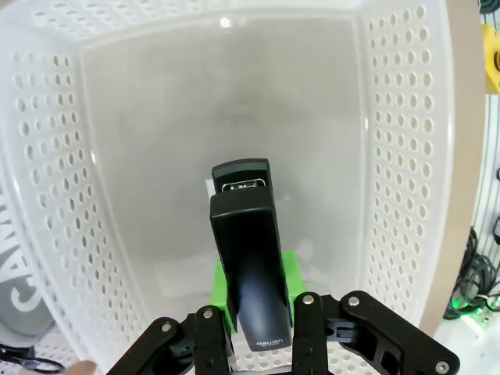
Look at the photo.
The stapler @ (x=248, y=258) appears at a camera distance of 11.7 centimetres.
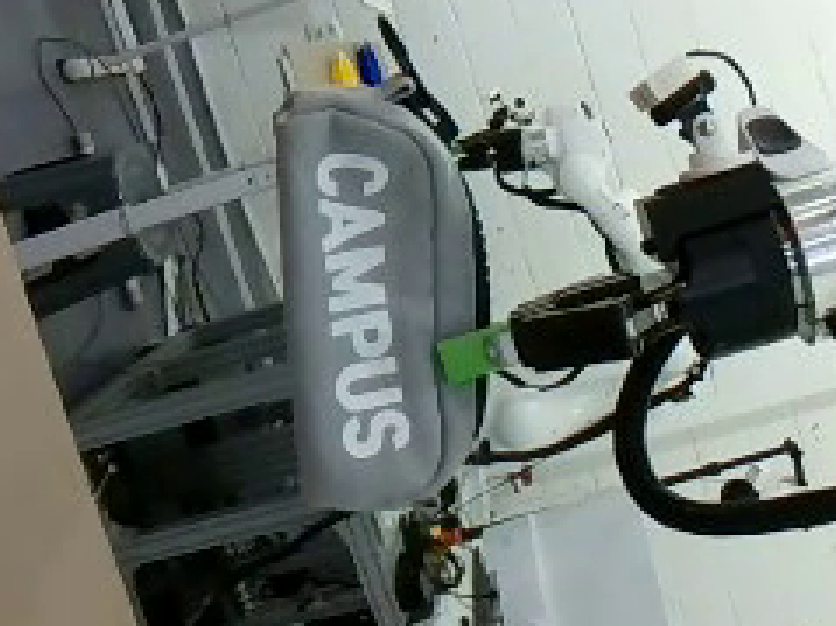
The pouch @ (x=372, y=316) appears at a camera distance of 60.7 centimetres.
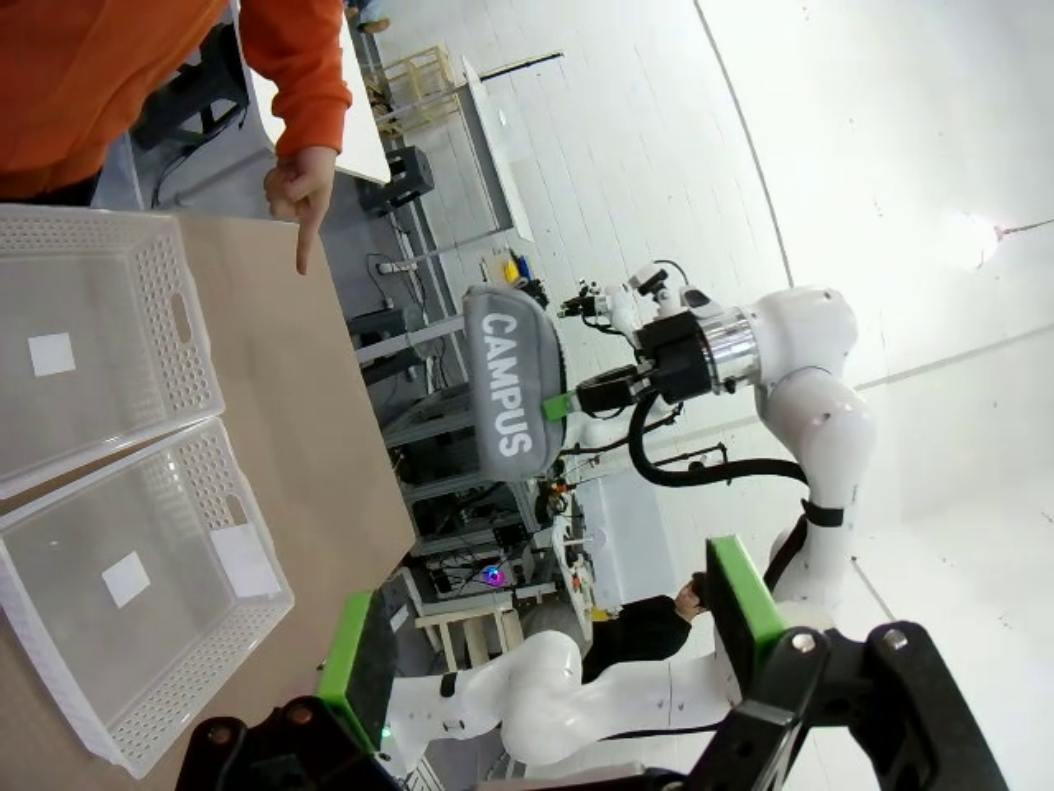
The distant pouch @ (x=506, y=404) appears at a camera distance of 61.2 centimetres.
